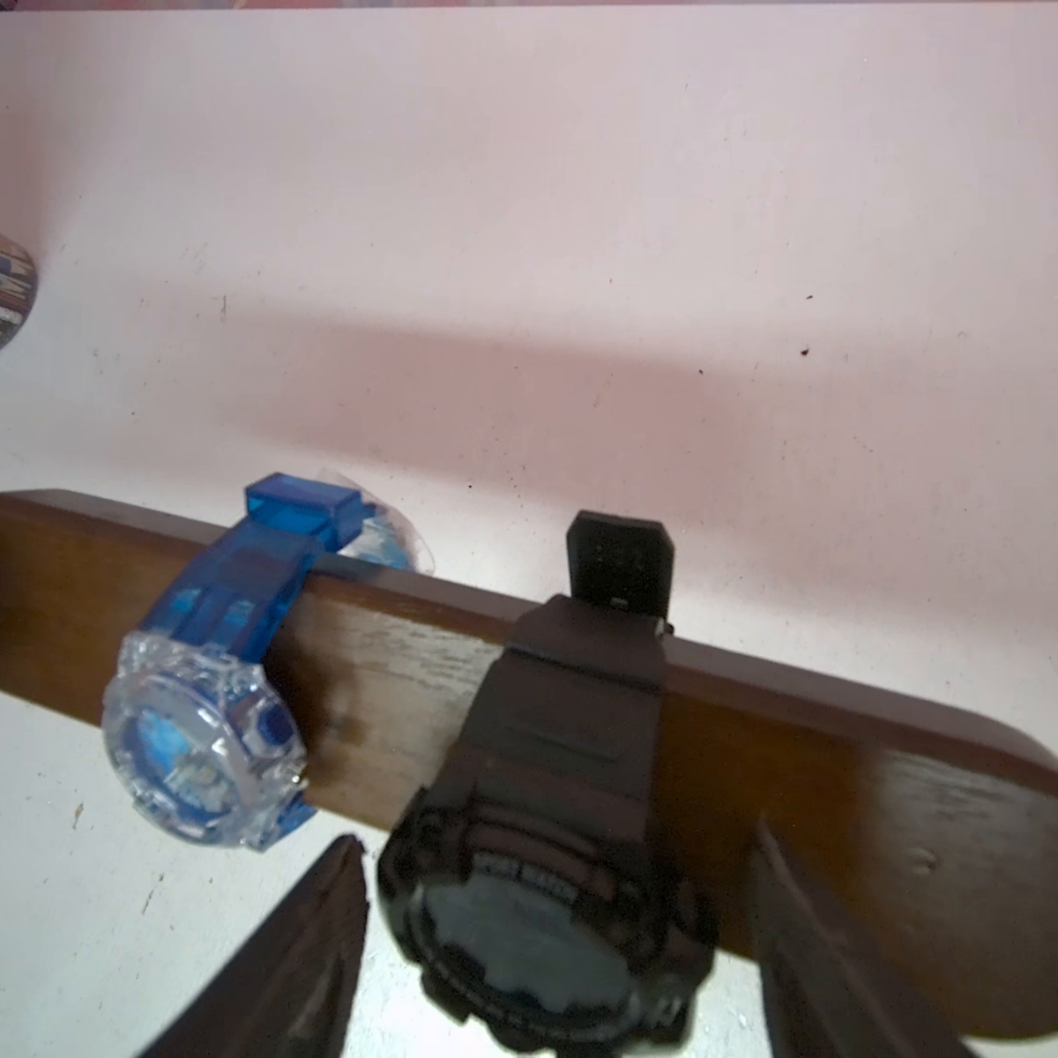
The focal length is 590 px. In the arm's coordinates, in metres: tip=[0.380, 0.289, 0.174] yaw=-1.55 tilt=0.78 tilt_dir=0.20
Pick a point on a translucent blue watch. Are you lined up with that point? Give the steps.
Translucent blue watch: pixel (199, 743)
Spot straight below the gripper: (565, 865)
Error right in the picture ≈ -0.063 m
Error up in the picture ≈ 0.017 m
Picture right, in the arm's axes = (cos(yaw), sin(yaw)) = (cos(-1.55), sin(-1.55)) = (0.021, -1.000)
Picture up, in the arm's axes = (-sin(yaw), cos(yaw)) = (1.000, 0.021)
Move = error right × picture right + error up × picture up = -0.063 × (0.021, -1.000) + 0.017 × (1.000, 0.021) = (0.016, 0.063) m
New position = tip + move = (0.380, 0.289) + (0.016, 0.063) = (0.396, 0.352) m
Length of the move = √(0.016² + 0.063²) = 0.065 m
Lined up (within 0.02 m)? 0.065 ≥ 0.02, so no
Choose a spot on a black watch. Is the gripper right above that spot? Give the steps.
Black watch: pixel (543, 905)
Spot straight below the gripper: (565, 865)
Error right in the picture ≈ 0.001 m
Error up in the picture ≈ 0.000 m
Picture right, in the arm's axes = (cos(yaw), sin(yaw)) = (cos(-1.55), sin(-1.55)) = (0.021, -1.000)
Picture up, in the arm's axes = (-sin(yaw), cos(yaw)) = (1.000, 0.021)
Move = error right × picture right + error up × picture up = 0.001 × (0.021, -1.000) + 0.000 × (1.000, 0.021) = (0.000, -0.001) m
New position = tip + move = (0.380, 0.289) + (0.000, -0.001) = (0.380, 0.288) m
Length of the move = √(0.000² + (-0.001)²) = 0.001 m
Lined up (within 0.02 m)? 0.001 < 0.02, so yes
